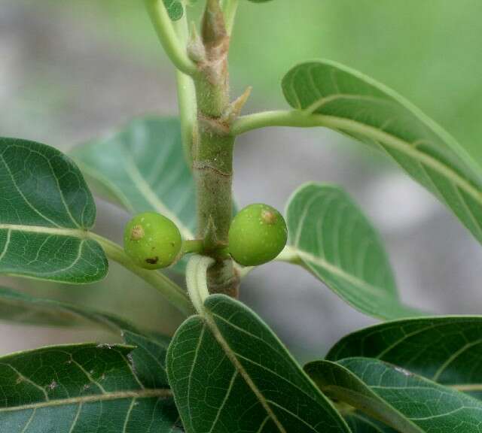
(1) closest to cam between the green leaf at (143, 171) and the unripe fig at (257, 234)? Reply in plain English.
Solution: When the green leaf at (143, 171) and the unripe fig at (257, 234) are compared by distance to the camera, the closer is the unripe fig.
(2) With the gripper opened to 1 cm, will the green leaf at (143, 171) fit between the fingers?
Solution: no
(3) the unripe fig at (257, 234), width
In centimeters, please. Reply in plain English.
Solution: From the image, the width of the unripe fig at (257, 234) is estimated at 1.1 cm.
